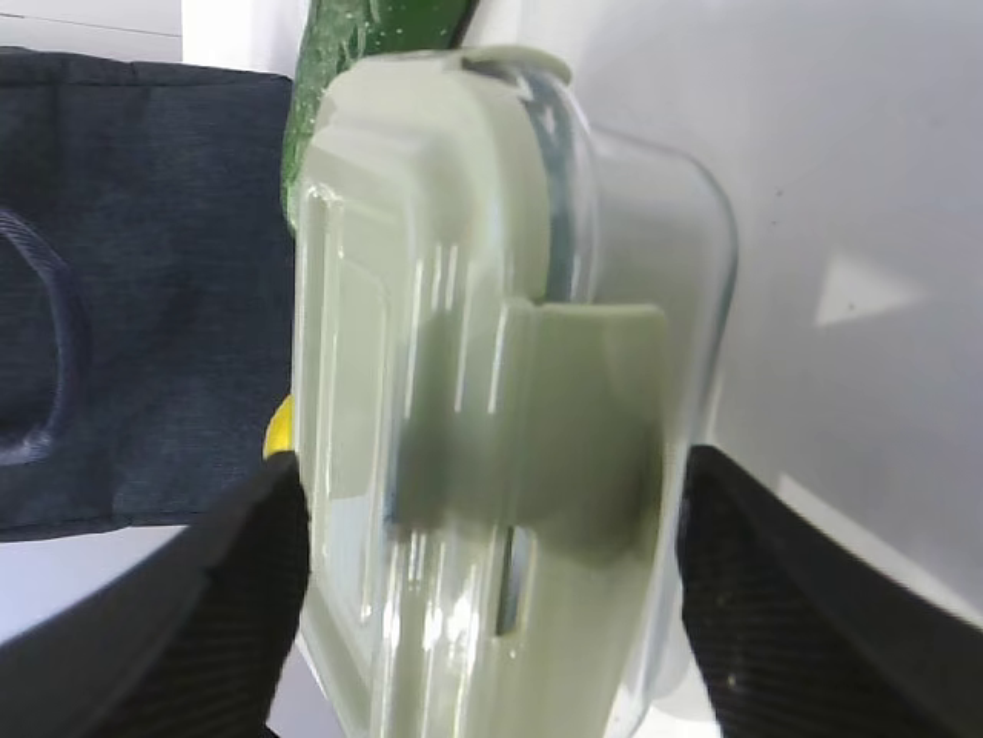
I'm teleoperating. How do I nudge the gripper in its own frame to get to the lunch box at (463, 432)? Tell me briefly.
4 millimeters to the left, 16 millimeters up and 6 millimeters back.
